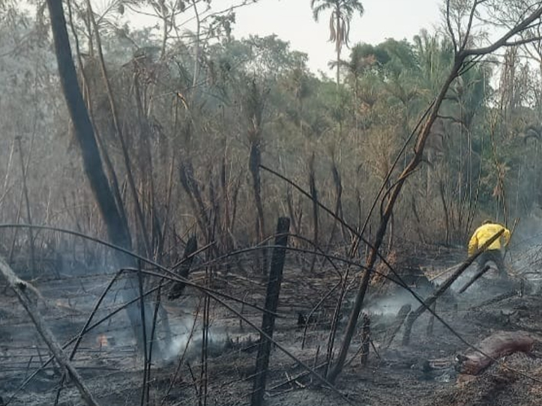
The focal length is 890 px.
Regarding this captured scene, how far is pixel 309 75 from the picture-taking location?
115 ft

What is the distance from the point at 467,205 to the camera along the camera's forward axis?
26.0m

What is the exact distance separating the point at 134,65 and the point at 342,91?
20895mm

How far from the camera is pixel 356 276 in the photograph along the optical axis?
921cm

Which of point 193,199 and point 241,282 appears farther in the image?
point 193,199

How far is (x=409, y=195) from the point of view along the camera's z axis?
23178 mm

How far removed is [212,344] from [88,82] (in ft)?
21.1

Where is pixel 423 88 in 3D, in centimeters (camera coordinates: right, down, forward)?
(538, -403, 3123)

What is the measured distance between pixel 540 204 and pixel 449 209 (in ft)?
41.8

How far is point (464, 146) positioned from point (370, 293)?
805 inches

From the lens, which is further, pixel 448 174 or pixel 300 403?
pixel 448 174

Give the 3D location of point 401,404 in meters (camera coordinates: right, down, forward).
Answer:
(1.07, 1.65, 7.28)

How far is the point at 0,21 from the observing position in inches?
814

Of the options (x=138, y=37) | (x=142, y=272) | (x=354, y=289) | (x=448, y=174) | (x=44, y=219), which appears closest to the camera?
(x=142, y=272)

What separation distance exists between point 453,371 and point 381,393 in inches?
44.5

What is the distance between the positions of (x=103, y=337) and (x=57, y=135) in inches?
415

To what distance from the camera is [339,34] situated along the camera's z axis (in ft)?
138

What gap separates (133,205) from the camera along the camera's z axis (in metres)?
16.4

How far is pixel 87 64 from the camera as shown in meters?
15.4

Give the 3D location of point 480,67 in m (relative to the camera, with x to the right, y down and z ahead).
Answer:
(7.54, -4.87, 31.71)

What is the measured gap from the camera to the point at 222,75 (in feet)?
62.4

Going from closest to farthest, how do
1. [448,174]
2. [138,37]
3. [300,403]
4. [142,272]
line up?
[142,272], [300,403], [448,174], [138,37]

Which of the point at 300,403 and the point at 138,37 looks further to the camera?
the point at 138,37
